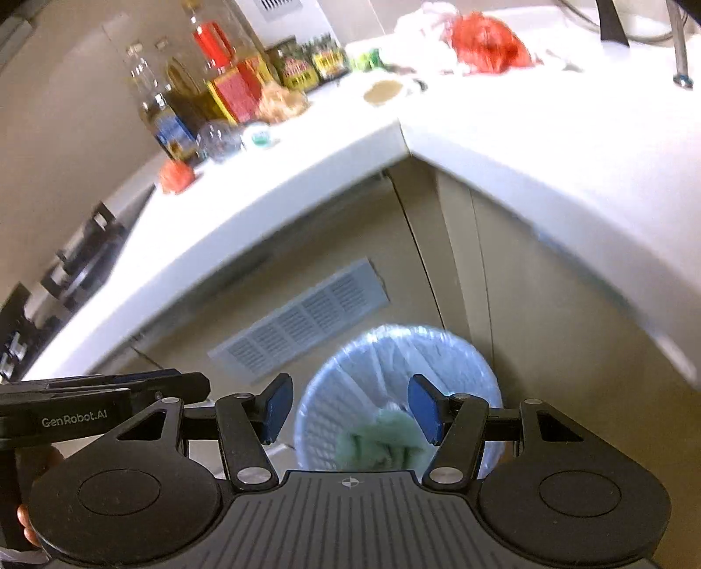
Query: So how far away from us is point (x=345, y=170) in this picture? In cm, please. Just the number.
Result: 27.1
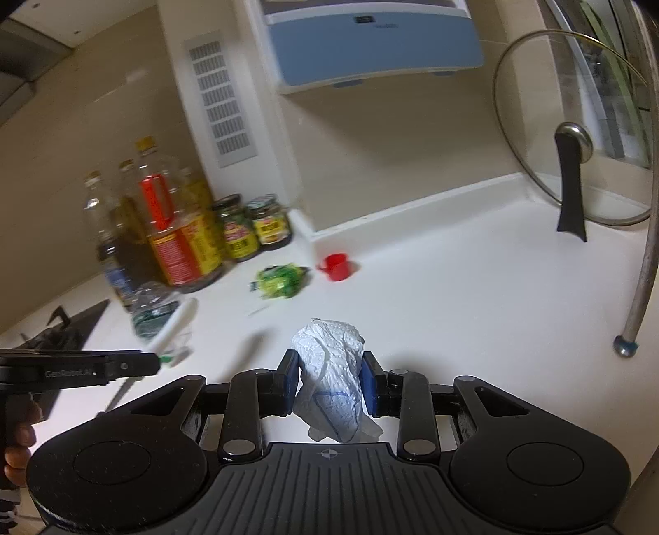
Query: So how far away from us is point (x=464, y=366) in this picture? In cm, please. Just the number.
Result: 24.3
